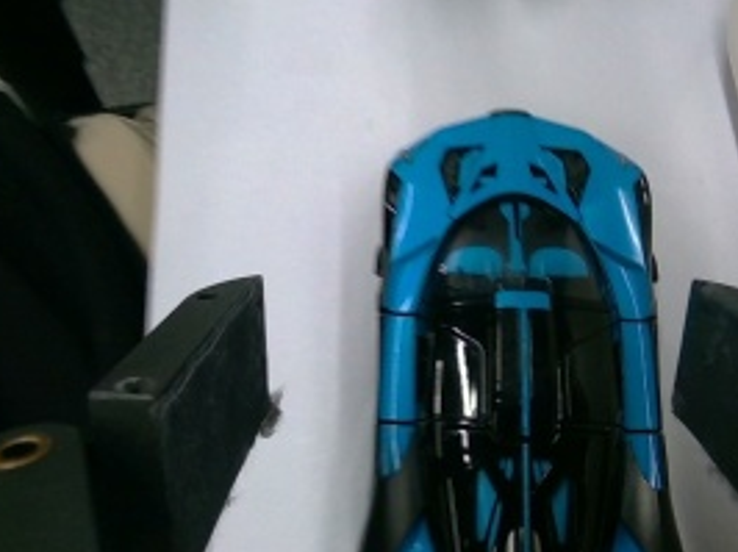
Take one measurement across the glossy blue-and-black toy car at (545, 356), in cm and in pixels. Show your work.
Real size: about 6.2 cm
Opposite edges: (381, 356), (656, 356)
Size in pixels = 656 - 381 = 275 px
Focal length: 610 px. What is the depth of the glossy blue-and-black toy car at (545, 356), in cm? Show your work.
Depth = focal length * real size / size in pixels = 610 * 6.2 / 275 = 13.8 cm
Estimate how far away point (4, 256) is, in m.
0.247
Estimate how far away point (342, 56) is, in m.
0.198
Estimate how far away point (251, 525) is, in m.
0.148
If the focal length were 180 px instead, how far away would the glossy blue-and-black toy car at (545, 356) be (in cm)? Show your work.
Depth = focal length * real size / size in pixels = 180 * 6.2 / 275 = 4.1 cm
